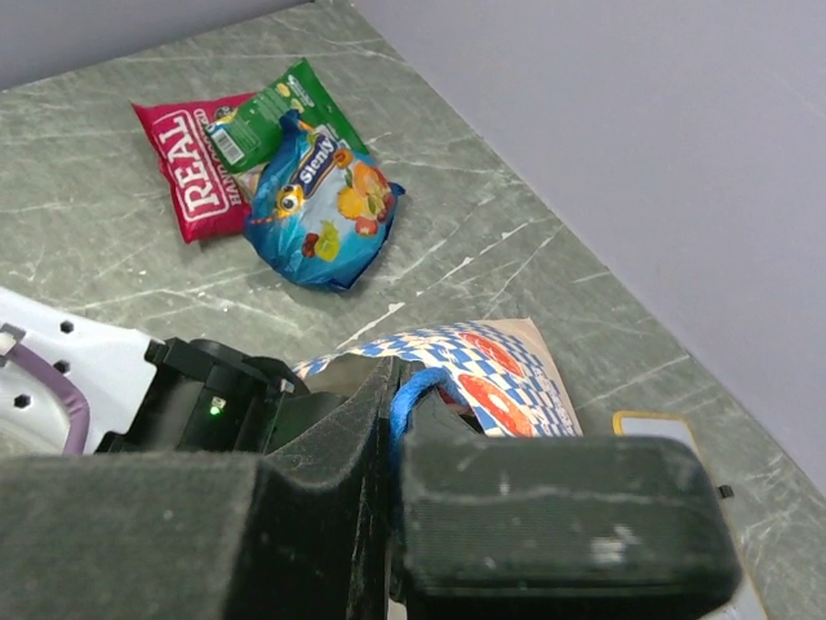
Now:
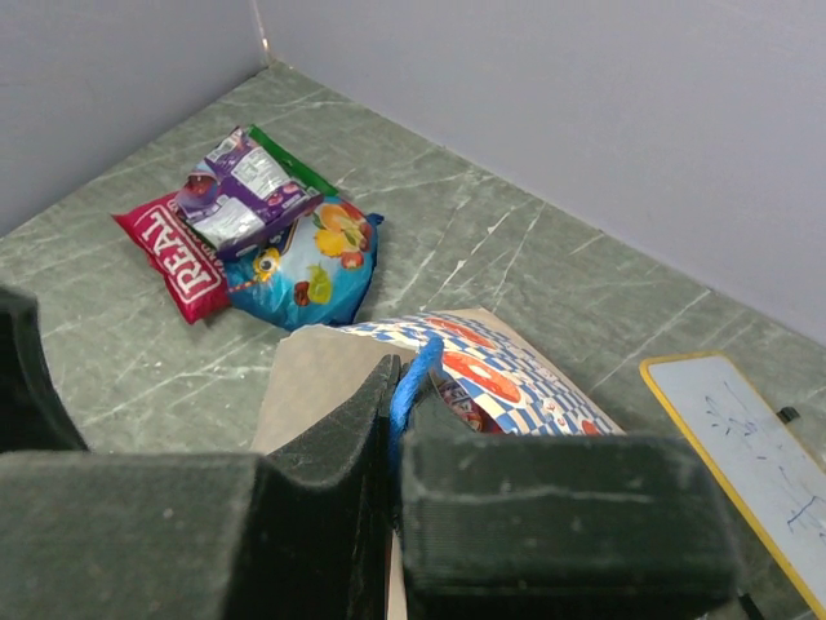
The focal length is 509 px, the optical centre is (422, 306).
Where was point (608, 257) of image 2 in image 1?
[606, 296]
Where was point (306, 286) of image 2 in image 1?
[315, 239]
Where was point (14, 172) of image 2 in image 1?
[36, 23]
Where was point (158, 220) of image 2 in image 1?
[180, 126]
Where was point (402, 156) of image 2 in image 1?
[439, 135]
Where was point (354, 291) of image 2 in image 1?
[360, 257]
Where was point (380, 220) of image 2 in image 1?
[401, 192]
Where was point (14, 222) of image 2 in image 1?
[22, 76]
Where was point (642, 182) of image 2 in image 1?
[662, 237]
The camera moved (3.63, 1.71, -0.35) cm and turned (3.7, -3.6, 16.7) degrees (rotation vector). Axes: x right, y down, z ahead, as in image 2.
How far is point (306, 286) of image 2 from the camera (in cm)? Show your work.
In image 1: (315, 239)
Lens distortion: small
Corrected for the turn = (315, 239) rotated by (-3.7, 3.6, -16.7) degrees = (338, 301)
Parallax in x = 338 - 306 = 32 px
Pixels from centre = 338 - 422 = -84 px
Depth = (focal length · move right - pixels from centre · move ahead) / parallax = (509 · 3.63 - (-84) · (-0.35)) / 32 = (1847.67 - 29.4) / 32 = 1818.27 / 32 = 56.8 cm
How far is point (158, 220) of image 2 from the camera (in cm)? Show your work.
In image 1: (180, 126)
Lens distortion: small
Corrected for the turn = (180, 126) rotated by (-3.7, 3.6, -16.7) degrees = (187, 235)
Parallax in x = 187 - 158 = 29 px
Pixels from centre = 187 - 422 = -235 px
Depth = (focal length · move right - pixels from centre · move ahead) / parallax = (509 · 3.63 - (-235) · (-0.35)) / 29 = (1847.67 - 82.25) / 29 = 1765.42 / 29 = 60.9 cm
